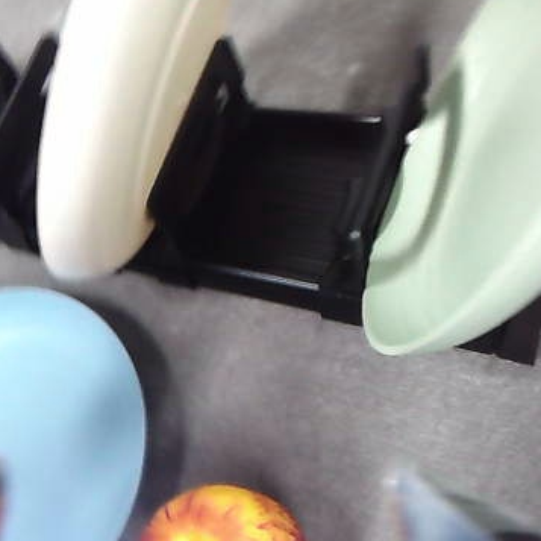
If the goal is clearance from the blue plate at pixel x=12, y=376, is the correct sideways move for the gripper right or left?
Right.

Does forward motion of 20 centimeters put the gripper's fingertips on the near side of the point level with the blue plate at pixel x=12, y=376? Reply YES or NO.
YES.

